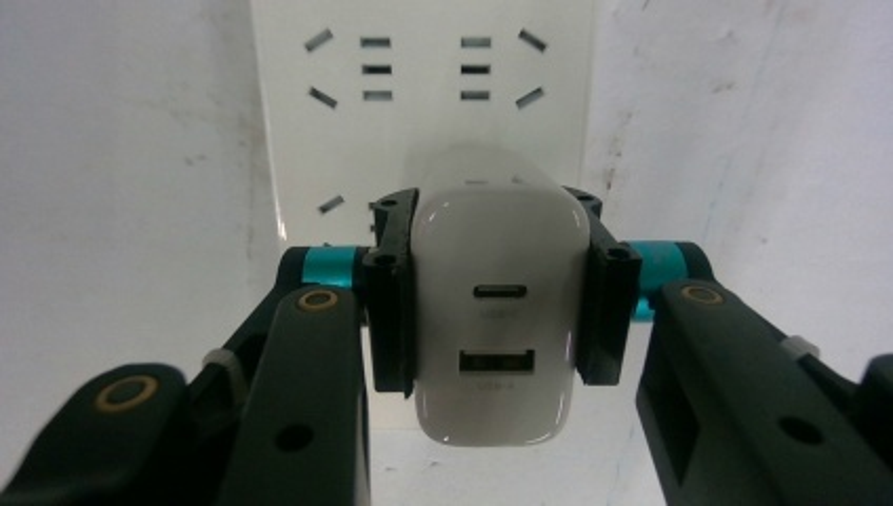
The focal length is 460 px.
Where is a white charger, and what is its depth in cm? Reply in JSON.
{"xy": [500, 317], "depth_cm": 9.0}
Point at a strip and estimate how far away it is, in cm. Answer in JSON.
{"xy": [422, 72], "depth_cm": 11.7}
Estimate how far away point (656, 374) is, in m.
0.08
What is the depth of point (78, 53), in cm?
14.2
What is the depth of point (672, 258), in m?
0.09
